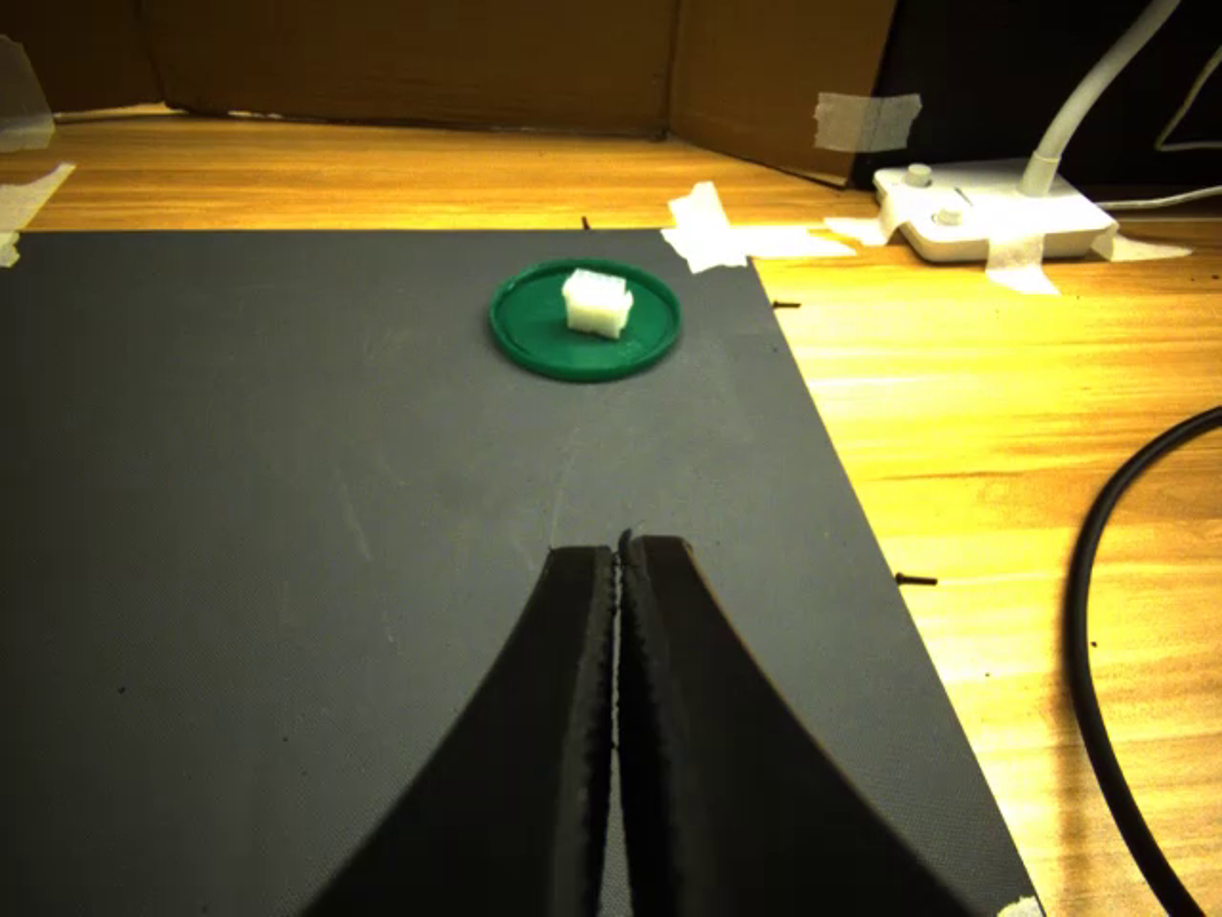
How broad is the little block at (x=594, y=300)? (Unit: m)

The width across the little block at (x=594, y=300) works out to 0.033 m.

distance from camera to the little block at (x=594, y=300)? (Unit: m)

Looking through the camera, the little block at (x=594, y=300) is about 0.535 m away.

